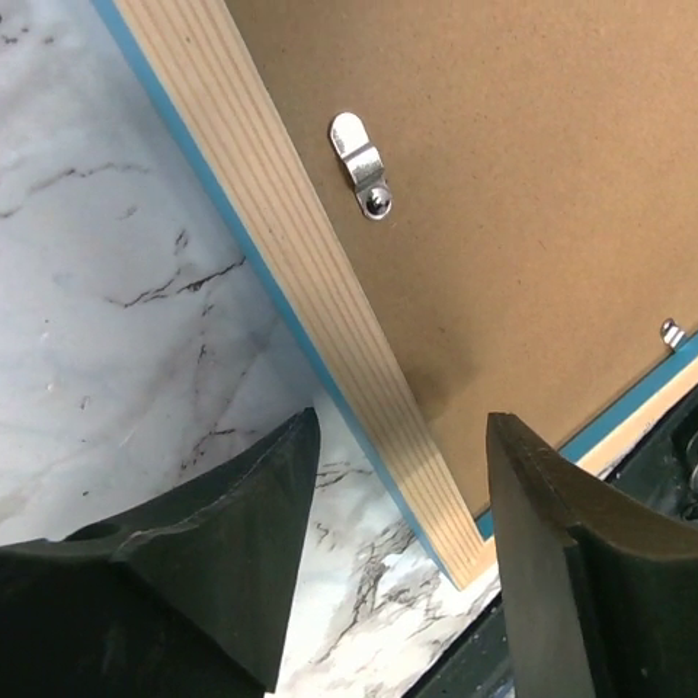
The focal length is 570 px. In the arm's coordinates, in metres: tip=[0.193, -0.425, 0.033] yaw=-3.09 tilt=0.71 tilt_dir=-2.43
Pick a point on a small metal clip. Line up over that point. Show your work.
Small metal clip: at (359, 156)
Where the gripper would land: (405, 427)
Offset right in the image ≈ -0.007 m
Offset up in the image ≈ 0.068 m
Image right, in the arm's axes = (cos(yaw), sin(yaw)) = (cos(-3.09), sin(-3.09)) = (-0.999, -0.052)
Image up, in the arm's axes = (-sin(yaw), cos(yaw)) = (0.052, -0.999)
Move = offset right * image right + offset up * image up = -0.007 * (-0.999, -0.052) + 0.068 * (0.052, -0.999) = (0.011, -0.068) m
New position = tip + move = (0.193, -0.425) + (0.011, -0.068) = (0.204, -0.493) m
Length of the move = sqrt(0.011^2 + (-0.068)^2) = 0.069 m
Lined up to begin with (within 0.02 m)? 0.069 >= 0.02, so no
